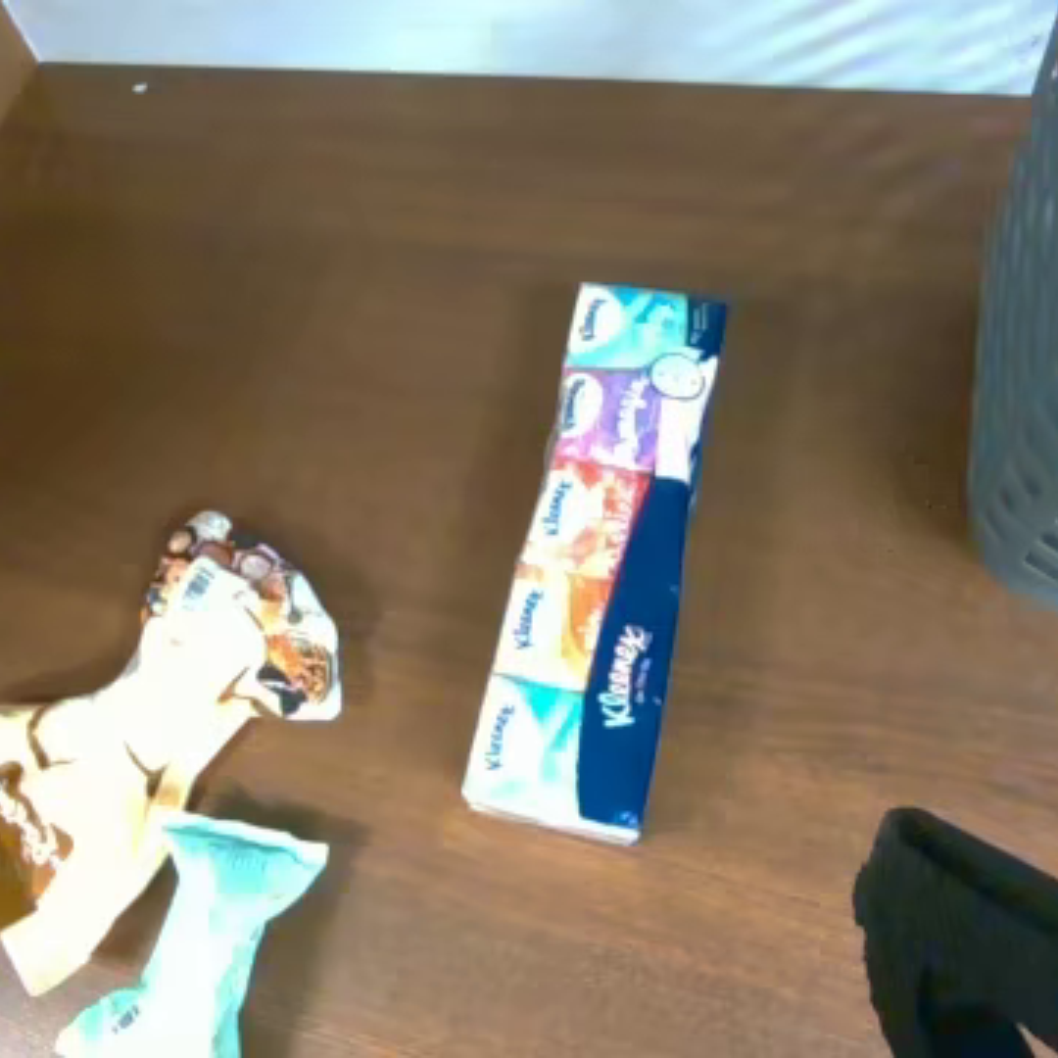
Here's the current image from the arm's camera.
Prompt: To crop the teal packet near [251, 868] out of this picture while leaving the long tissue pack near [562, 753] in, which edge, left or right, should the crop come from?
Response: left

Prompt: If this photo were printed on thin paper and held up to a light, would the long tissue pack near [562, 753] look to the left or right of the teal packet near [251, 868] when seen from the front?
Response: right

